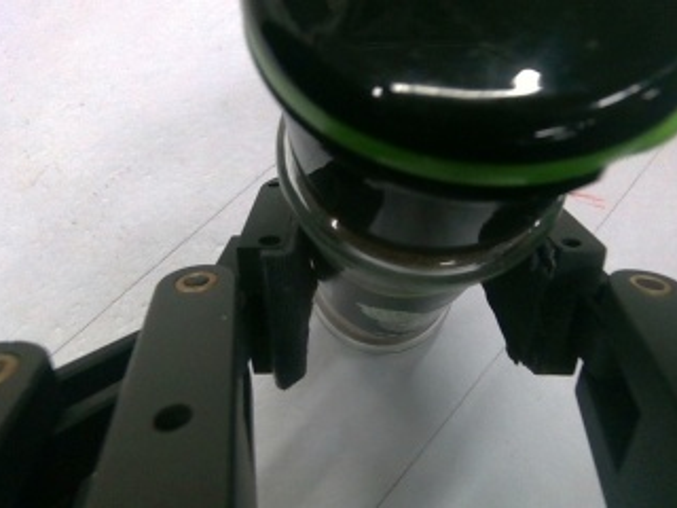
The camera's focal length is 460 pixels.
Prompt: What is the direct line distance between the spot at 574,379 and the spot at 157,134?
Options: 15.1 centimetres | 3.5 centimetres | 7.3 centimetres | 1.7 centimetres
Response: 15.1 centimetres

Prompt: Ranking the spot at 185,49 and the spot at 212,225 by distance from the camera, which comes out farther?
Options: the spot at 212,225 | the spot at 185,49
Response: the spot at 185,49

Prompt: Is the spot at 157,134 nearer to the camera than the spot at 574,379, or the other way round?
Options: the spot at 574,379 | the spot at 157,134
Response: the spot at 574,379

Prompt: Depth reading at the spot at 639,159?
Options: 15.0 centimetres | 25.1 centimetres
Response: 15.0 centimetres

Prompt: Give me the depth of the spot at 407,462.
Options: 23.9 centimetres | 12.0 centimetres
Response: 12.0 centimetres

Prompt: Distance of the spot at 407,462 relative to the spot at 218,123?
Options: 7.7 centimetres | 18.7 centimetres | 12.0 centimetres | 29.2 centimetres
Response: 12.0 centimetres

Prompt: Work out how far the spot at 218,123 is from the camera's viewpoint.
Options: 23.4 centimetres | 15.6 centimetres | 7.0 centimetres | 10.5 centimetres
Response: 15.6 centimetres

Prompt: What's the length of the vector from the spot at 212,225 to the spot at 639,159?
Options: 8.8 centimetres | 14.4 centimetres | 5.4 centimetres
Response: 14.4 centimetres

